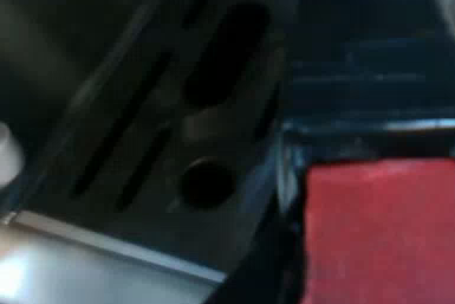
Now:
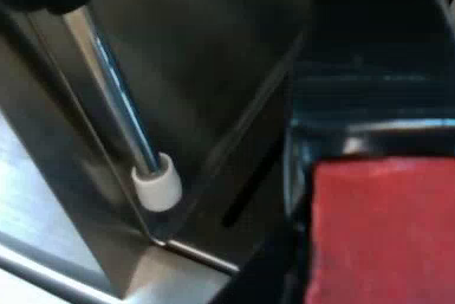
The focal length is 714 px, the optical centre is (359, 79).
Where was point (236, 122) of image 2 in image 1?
[89, 82]
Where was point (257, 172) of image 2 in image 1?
[112, 132]
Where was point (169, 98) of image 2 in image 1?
[1, 63]
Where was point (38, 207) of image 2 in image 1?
out of view
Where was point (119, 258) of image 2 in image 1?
out of view
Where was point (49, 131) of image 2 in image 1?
out of view
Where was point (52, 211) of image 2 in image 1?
out of view
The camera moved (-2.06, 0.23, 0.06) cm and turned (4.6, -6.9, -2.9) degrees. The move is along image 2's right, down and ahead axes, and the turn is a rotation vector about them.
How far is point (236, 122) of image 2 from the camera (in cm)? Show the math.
Same point in image 1: (89, 82)
Lens distortion: small
Corrected for the turn = (89, 82) rotated by (-4.6, 6.9, 2.9) degrees = (182, 127)
Parallax in x = 182 − 236 = -54 px
Pixels from centre = 182 − 359 = -177 px
Depth = (focal length × move right − pixels from centre × move ahead) / parallax = (714 × (-2.06) − (-177) × 0.06) / (-54) = (-1470.84 − (-10.62)) / (-54) = -1460.22 / (-54) = 27.0 cm
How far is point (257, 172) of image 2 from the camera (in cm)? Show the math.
Same point in image 1: (112, 132)
Lens distortion: small
Corrected for the turn = (112, 132) rotated by (-4.6, 6.9, 2.9) degrees = (200, 177)
Parallax in x = 200 − 257 = -57 px
Pixels from centre = 200 − 359 = -159 px
Depth = (focal length × move right − pixels from centre × move ahead) / parallax = (714 × (-2.06) − (-159) × 0.06) / (-57) = (-1470.84 − (-9.54)) / (-57) = -1461.3 / (-57) = 25.6 cm
